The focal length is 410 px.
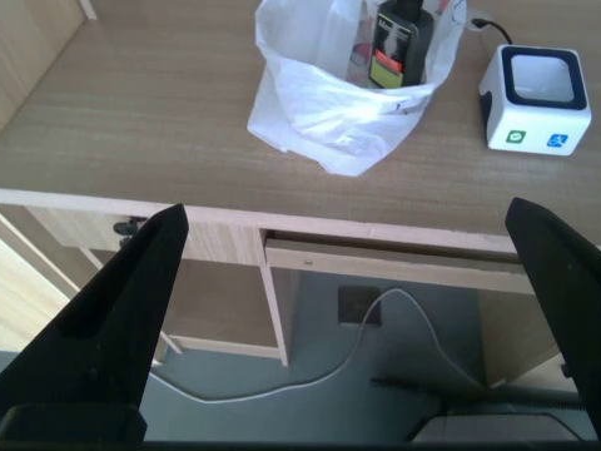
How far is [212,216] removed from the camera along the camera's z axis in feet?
1.419

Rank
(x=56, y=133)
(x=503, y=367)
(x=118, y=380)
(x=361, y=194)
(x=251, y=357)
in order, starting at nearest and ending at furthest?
(x=118, y=380) → (x=361, y=194) → (x=56, y=133) → (x=503, y=367) → (x=251, y=357)

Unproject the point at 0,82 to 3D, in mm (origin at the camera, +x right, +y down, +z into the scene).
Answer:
(-343, -164, 481)

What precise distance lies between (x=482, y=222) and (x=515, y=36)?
351 millimetres

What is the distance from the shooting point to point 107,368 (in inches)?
3.24

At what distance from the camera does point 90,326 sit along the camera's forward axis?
0.086 metres

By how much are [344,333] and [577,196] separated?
715 millimetres

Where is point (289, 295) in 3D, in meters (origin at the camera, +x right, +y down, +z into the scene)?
(-0.023, 0.142, 0.842)

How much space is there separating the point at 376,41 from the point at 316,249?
25.4cm

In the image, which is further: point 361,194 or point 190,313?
point 190,313

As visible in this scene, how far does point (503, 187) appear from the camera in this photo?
44.1 centimetres

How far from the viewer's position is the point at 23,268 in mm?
576

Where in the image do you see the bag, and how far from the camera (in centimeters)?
[332, 107], 39.0 centimeters

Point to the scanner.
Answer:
(537, 97)

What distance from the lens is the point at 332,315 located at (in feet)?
3.551

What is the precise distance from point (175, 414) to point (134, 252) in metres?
0.989

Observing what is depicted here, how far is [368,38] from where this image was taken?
0.557 m

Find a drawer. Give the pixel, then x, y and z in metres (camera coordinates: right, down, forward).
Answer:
(393, 256), at (0.112, 0.038, 0.502)

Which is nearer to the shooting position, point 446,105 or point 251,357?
point 446,105

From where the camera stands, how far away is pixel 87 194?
1.427 feet
